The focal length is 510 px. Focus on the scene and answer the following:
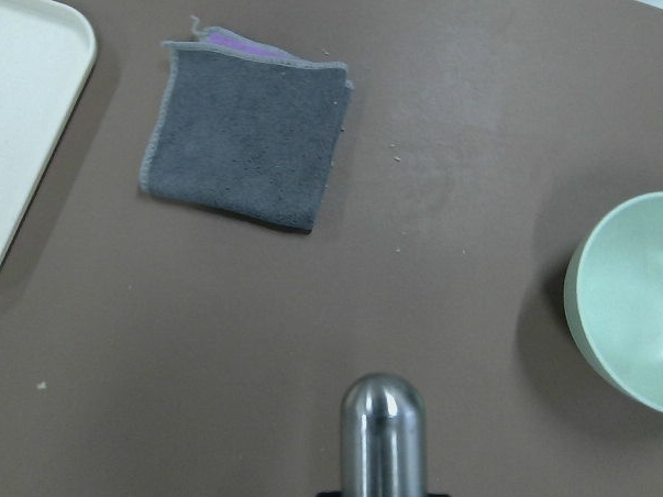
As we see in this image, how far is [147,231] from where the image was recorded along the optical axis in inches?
13.65

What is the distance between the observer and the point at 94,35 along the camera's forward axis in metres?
0.363

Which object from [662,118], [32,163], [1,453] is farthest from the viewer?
[662,118]

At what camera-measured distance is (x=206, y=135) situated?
0.351 meters

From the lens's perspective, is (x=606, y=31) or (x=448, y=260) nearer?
(x=448, y=260)

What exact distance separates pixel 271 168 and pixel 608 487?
307 mm

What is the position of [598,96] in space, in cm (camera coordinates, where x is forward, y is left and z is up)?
(38.4, -20.4, 11.7)

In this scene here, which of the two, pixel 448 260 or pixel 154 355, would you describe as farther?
pixel 448 260

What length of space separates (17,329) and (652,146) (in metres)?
0.465

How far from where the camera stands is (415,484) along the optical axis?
0.132 meters

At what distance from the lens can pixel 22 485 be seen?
312 mm

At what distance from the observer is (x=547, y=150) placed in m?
0.373

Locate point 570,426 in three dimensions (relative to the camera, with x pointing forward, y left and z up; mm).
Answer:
(335, -158, -118)

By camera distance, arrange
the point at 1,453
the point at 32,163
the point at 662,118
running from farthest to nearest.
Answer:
the point at 662,118, the point at 32,163, the point at 1,453

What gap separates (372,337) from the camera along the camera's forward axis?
1.116 ft

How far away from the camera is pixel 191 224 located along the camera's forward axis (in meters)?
0.349

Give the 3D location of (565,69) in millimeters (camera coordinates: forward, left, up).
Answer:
(387, -180, 138)

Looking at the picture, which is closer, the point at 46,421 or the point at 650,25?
the point at 46,421

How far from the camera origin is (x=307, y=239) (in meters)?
0.351

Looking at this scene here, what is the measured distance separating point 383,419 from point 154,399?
9.15 inches

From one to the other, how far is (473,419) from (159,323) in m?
0.215

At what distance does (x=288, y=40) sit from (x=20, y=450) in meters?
0.329

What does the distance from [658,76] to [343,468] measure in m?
0.406
